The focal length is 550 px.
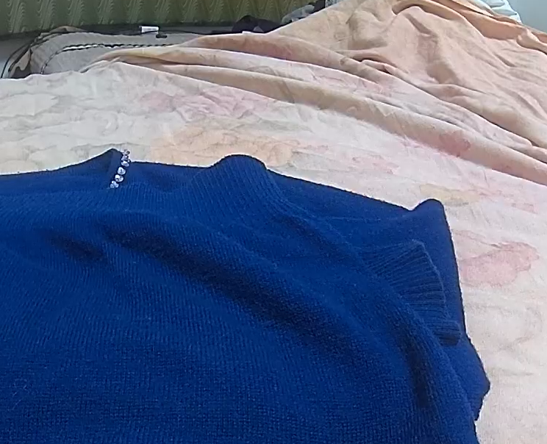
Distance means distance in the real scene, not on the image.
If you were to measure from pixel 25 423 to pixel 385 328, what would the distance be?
0.385 ft

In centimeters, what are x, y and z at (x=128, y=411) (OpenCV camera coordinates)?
(-4.0, 5.3, 14.2)

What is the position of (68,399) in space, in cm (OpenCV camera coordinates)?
(-5.9, 5.0, 14.3)

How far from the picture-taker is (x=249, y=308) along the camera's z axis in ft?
0.615

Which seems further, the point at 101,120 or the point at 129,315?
the point at 101,120

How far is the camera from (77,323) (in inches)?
6.67

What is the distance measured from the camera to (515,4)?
78.85 inches

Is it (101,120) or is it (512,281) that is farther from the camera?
(101,120)

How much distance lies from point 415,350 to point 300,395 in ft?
0.134

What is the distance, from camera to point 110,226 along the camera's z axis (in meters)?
0.223

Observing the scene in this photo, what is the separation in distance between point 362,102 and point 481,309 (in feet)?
0.908

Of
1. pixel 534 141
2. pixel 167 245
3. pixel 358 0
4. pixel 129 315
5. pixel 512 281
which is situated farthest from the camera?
pixel 358 0

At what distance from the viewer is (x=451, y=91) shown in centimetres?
52.7

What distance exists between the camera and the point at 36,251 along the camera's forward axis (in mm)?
209

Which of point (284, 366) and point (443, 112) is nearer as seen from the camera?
point (284, 366)

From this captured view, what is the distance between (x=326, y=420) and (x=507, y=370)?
9.0cm

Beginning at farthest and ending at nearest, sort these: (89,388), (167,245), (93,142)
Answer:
1. (93,142)
2. (167,245)
3. (89,388)

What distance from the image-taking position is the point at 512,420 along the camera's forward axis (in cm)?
17.0

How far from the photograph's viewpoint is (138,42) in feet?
3.884

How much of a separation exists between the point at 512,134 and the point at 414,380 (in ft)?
1.144

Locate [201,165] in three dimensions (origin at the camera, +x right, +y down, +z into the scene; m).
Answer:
(-0.044, -0.036, 0.343)

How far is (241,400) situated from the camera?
149 mm

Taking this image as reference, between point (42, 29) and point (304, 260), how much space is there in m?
1.334
